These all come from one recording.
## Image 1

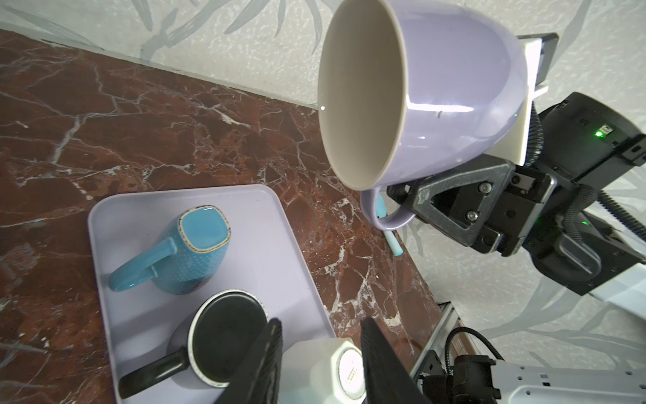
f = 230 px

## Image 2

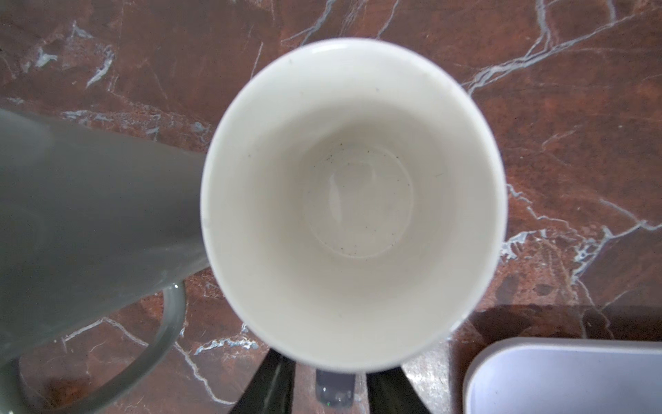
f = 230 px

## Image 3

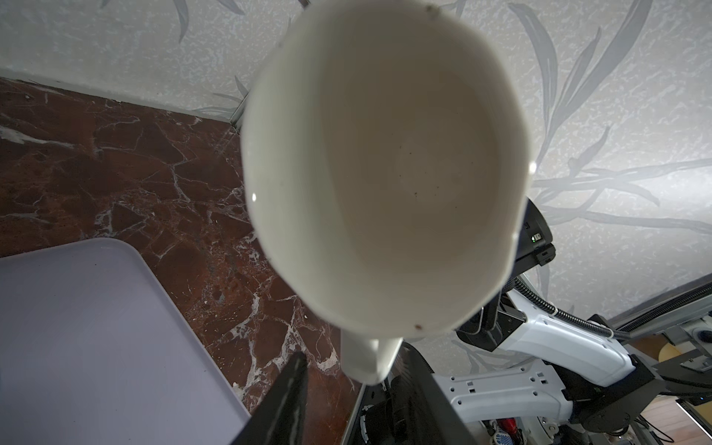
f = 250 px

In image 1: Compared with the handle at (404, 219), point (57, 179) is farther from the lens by 10.9 centimeters.
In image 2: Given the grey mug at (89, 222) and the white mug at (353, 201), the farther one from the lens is the white mug.
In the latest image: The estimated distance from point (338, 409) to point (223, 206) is 43.2 centimeters.
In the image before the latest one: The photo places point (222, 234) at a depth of 7.8 centimeters.
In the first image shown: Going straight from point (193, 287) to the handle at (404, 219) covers 26.3 centimeters.
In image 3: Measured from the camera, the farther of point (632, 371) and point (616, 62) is point (616, 62).
